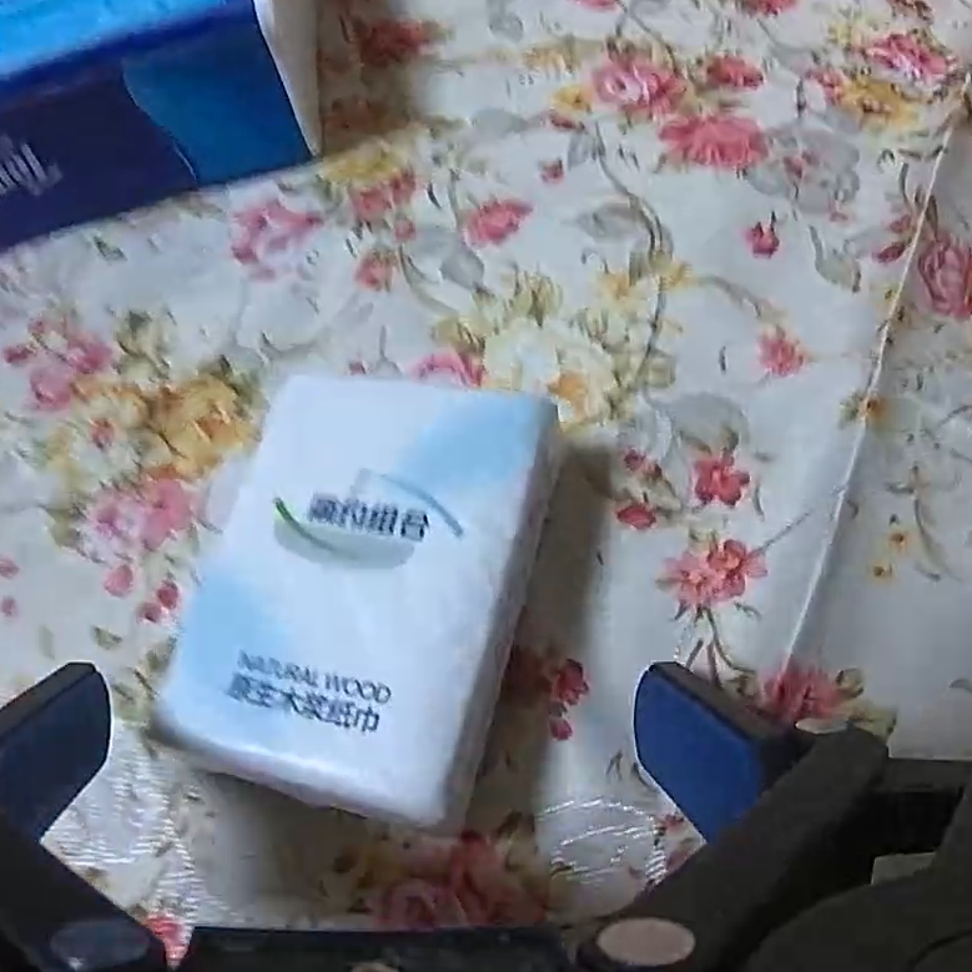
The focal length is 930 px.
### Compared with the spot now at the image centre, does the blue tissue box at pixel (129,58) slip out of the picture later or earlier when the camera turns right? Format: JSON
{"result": "earlier"}

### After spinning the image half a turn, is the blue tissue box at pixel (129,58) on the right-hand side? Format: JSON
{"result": "yes"}

